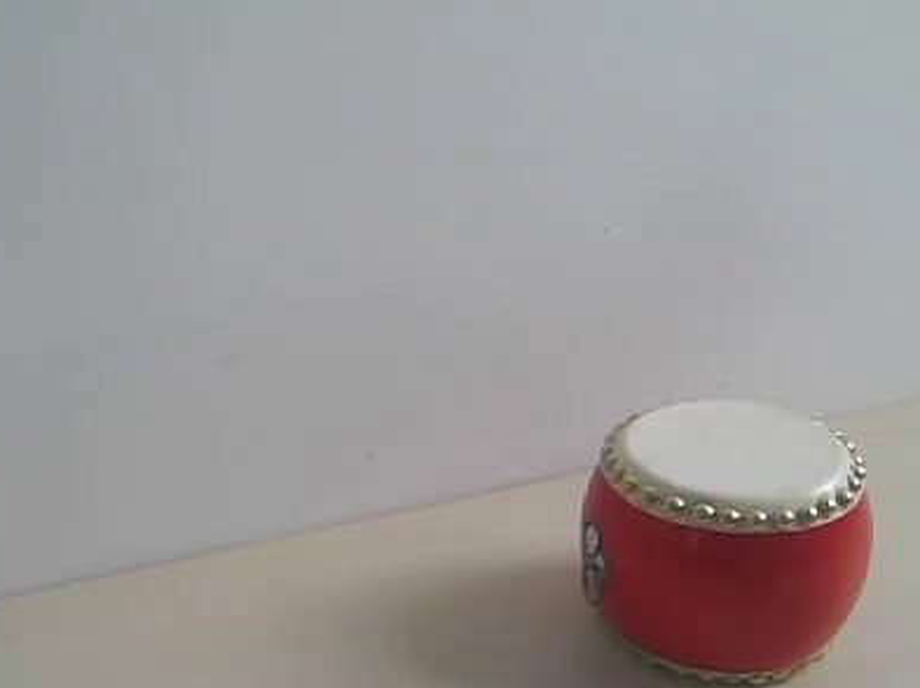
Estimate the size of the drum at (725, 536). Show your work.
Actual size ~ 14.5 cm
Edge pixels: (705, 677), (744, 404)
Size in the image = sqrt((744 - 705)**2 + (677 - 404)**2) = 276 px
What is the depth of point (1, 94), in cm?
55.0
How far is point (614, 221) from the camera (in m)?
0.686
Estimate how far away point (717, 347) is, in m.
0.759
